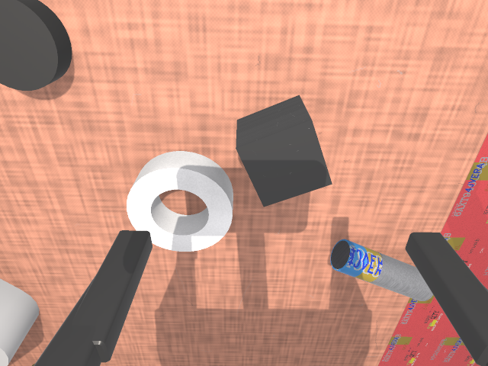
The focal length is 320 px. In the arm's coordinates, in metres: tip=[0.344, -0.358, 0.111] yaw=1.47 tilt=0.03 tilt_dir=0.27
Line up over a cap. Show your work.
Cap: pixel (31, 45)
Going straight down, the gripper lands at: (267, 158)
Offset right in the image ≈ -0.100 m
Offset up in the image ≈ 0.043 m
Image right, in the arm's axes = (cos(yaw), sin(yaw)) = (cos(1.47), sin(1.47)) = (0.101, 0.995)
Image up, in the arm's axes = (-sin(yaw), cos(yaw)) = (-0.995, 0.101)
Move = offset right · image right + offset up · image up = -0.100 · (0.101, 0.995) + 0.043 · (-0.995, 0.101) = (-0.053, -0.095) m
Goal = tip + move = (0.344, -0.358) + (-0.053, -0.095) = (0.291, -0.453) m
Length of the move = √((-0.053)² + (-0.095)²) = 0.109 m
Lined up already (within 0.02 m)? 0.109 ≥ 0.02, so no
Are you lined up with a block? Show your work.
Block: pixel (281, 152)
Going straight down, the gripper lands at: (267, 158)
Offset right in the image ≈ 0.006 m
Offset up in the image ≈ 0.004 m
Image right, in the arm's axes = (cos(yaw), sin(yaw)) = (cos(1.47), sin(1.47)) = (0.101, 0.995)
Image up, in the arm's axes = (-sin(yaw), cos(yaw)) = (-0.995, 0.101)
Move = offset right · image right + offset up · image up = 0.006 · (0.101, 0.995) + 0.004 · (-0.995, 0.101) = (-0.003, 0.006) m
Goal = tip + move = (0.344, -0.358) + (-0.003, 0.006) = (0.341, -0.352) m
Length of the move = √((-0.003)² + 0.006²) = 0.007 m
Lined up (within 0.02 m)? 0.007 < 0.02, so yes
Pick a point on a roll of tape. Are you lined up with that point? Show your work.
Roll of tape: pixel (171, 223)
Going straight down, the gripper lands at: (267, 158)
Offset right in the image ≈ -0.054 m
Offset up in the image ≈ -0.056 m
Image right, in the arm's axes = (cos(yaw), sin(yaw)) = (cos(1.47), sin(1.47)) = (0.101, 0.995)
Image up, in the arm's axes = (-sin(yaw), cos(yaw)) = (-0.995, 0.101)
Move = offset right · image right + offset up · image up = -0.054 · (0.101, 0.995) + (-0.056) · (-0.995, 0.101) = (0.050, -0.059) m
Goal = tip + move = (0.344, -0.358) + (0.050, -0.059) = (0.394, -0.417) m
Length of the move = √(0.050² + (-0.059)²) = 0.077 m
Lined up (within 0.02 m)? 0.077 ≥ 0.02, so no
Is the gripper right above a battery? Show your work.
Battery: pixel (379, 270)
Going straight down, the gripper lands at: (267, 158)
Offset right in the image ≈ 0.075 m
Offset up in the image ≈ -0.088 m
Image right, in the arm's axes = (cos(yaw), sin(yaw)) = (cos(1.47), sin(1.47)) = (0.101, 0.995)
Image up, in the arm's axes = (-sin(yaw), cos(yaw)) = (-0.995, 0.101)
Move = offset right · image right + offset up · image up = 0.075 · (0.101, 0.995) + (-0.088) · (-0.995, 0.101) = (0.095, 0.066) m
Goal = tip + move = (0.344, -0.358) + (0.095, 0.066) = (0.439, -0.292) m
Length of the move = √(0.095² + 0.066²) = 0.116 m
Lined up (within 0.02 m)? 0.116 ≥ 0.02, so no
